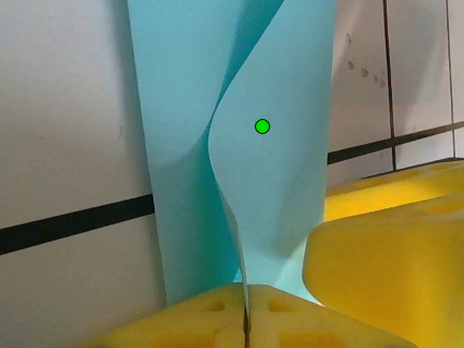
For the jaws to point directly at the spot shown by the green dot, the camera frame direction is up.
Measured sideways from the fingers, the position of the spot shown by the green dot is four millimetres to the right.
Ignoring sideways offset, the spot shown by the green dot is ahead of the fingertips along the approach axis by twenty-six millimetres.
